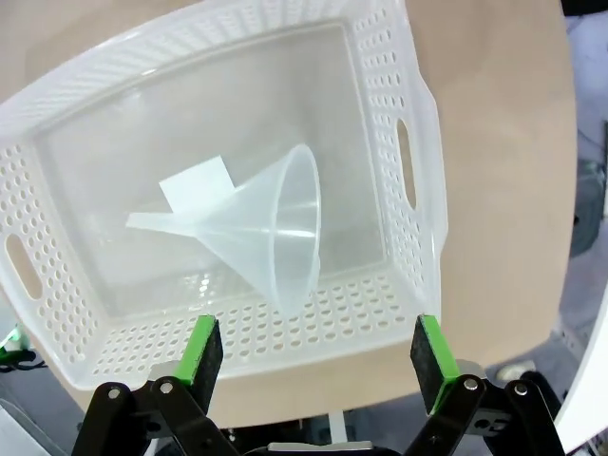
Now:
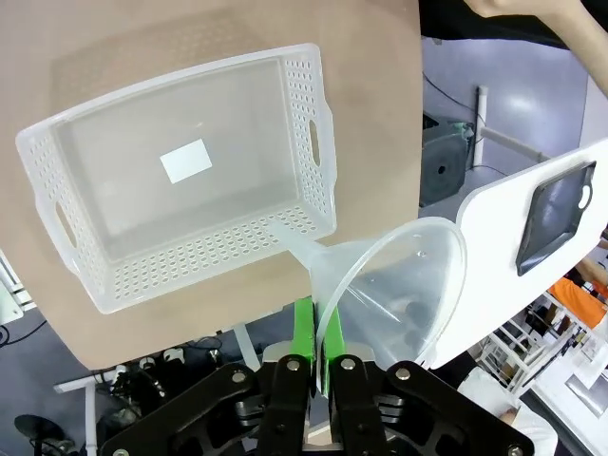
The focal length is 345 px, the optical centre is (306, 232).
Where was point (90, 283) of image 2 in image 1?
[55, 347]
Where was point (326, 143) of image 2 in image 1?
[427, 166]
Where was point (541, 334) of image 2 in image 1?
out of view
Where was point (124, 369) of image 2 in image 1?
hidden
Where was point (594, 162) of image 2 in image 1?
out of view
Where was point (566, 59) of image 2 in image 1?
out of view
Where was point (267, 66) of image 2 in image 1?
[326, 37]
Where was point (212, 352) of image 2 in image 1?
hidden
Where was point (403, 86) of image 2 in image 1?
[549, 85]
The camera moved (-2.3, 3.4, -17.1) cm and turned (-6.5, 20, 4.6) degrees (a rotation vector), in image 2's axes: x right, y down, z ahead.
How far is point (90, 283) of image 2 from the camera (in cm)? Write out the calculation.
Same point in image 1: (55, 347)
Lens distortion: too large to triangulate
Estimated depth ≈ 30.8 cm
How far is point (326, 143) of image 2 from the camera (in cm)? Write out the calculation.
Same point in image 1: (427, 166)
Lens distortion: too large to triangulate
Estimated depth ≈ 35.4 cm
